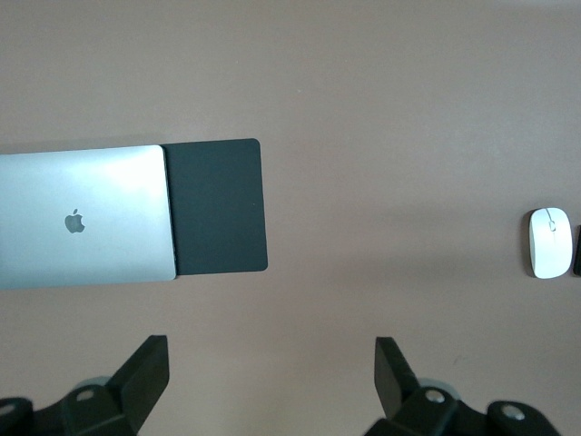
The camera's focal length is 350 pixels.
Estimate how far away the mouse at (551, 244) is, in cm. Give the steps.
Real size: about 11.1 cm
Edges: (549, 208), (553, 277)
Size in pixels = sqrt((553 - 549)^2 + (277 - 208)^2) = 69 px
Depth = focal length * real size / size in pixels = 350 * 11.1 / 69 = 56.3 cm
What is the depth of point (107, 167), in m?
0.534
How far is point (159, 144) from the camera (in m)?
0.540
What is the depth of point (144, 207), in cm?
54.1
